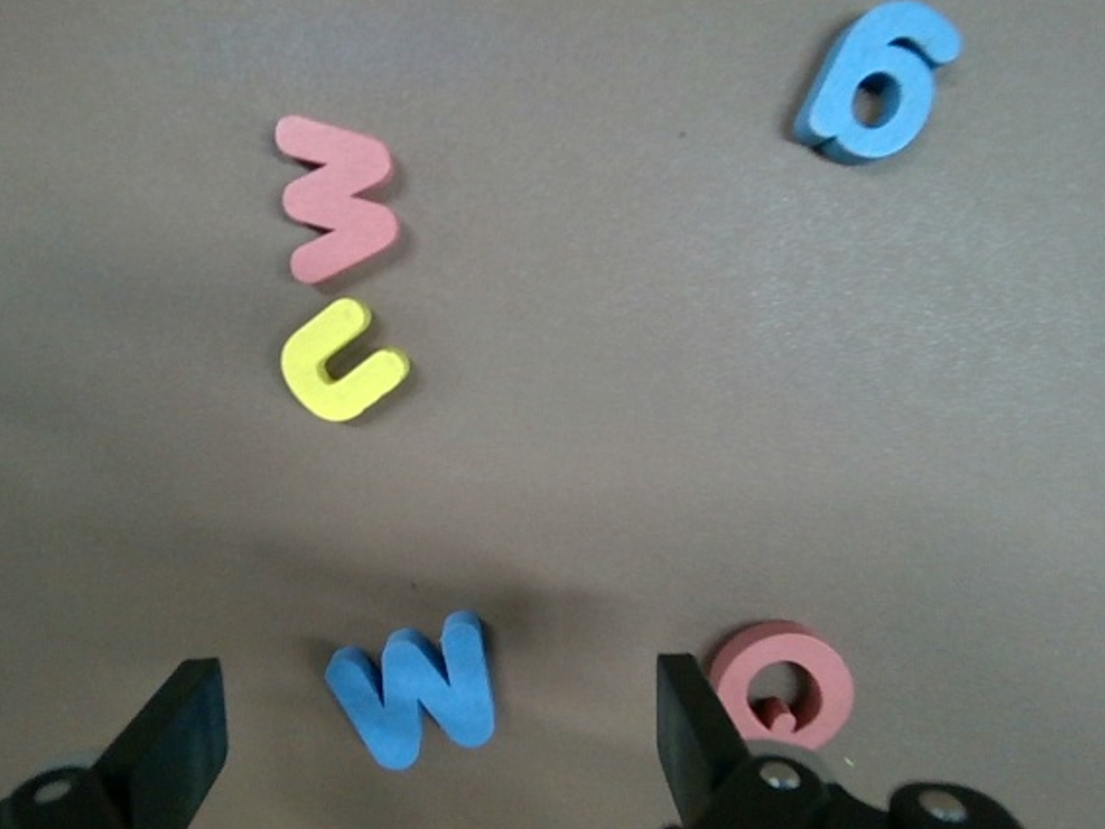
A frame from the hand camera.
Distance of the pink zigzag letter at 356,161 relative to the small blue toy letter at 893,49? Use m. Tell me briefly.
Approximately 0.12 meters.
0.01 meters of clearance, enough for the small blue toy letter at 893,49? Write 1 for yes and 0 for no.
0
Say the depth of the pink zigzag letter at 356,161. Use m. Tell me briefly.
It's roughly 0.16 meters from the lens.
